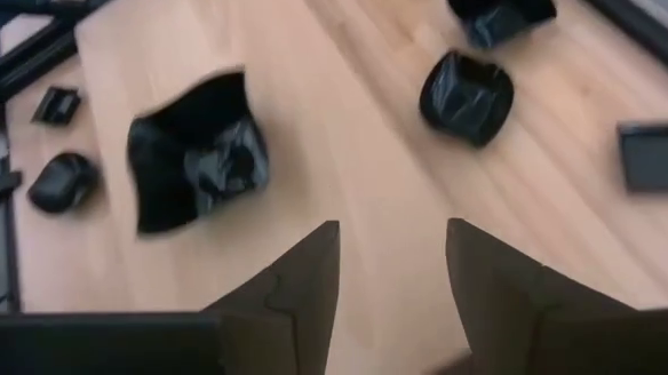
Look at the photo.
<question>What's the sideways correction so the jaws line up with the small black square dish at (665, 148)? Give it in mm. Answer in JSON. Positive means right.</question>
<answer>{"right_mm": 241}</answer>
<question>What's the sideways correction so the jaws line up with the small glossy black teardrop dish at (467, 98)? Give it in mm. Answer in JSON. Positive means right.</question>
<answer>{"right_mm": 91}</answer>
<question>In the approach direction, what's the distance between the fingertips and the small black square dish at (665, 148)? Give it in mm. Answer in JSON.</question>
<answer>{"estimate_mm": 196}</answer>
